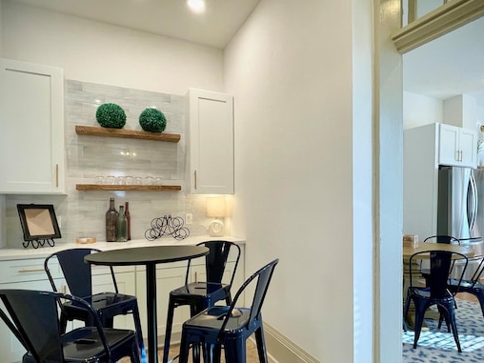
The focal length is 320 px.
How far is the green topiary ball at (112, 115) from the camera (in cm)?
309.8
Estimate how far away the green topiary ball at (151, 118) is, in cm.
327.0
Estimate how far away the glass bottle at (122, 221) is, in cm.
322.9
